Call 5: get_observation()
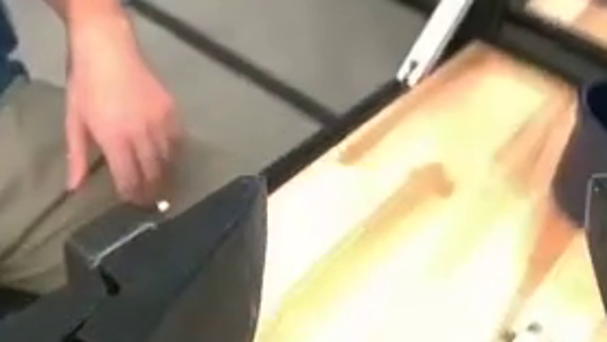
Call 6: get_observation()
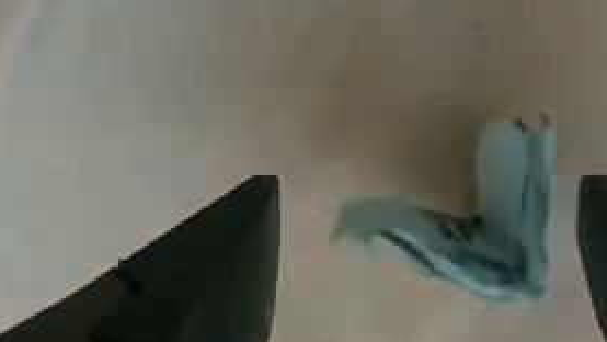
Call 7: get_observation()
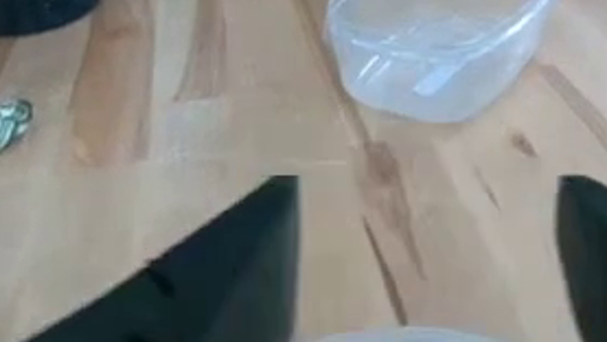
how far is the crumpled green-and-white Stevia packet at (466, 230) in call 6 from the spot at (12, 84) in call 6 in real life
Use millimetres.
82 millimeters
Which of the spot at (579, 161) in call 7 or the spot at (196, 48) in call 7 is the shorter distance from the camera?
The spot at (579, 161) in call 7
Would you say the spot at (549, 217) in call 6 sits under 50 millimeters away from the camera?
No
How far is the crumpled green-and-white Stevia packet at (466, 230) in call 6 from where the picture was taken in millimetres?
109 millimeters
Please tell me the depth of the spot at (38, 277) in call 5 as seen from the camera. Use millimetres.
808 millimeters
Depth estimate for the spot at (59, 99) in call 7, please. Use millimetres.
396 millimeters
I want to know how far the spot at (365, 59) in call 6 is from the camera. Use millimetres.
114 millimeters
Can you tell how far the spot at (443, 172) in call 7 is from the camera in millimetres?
314 millimeters
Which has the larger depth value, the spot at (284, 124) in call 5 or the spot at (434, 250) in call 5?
The spot at (284, 124) in call 5
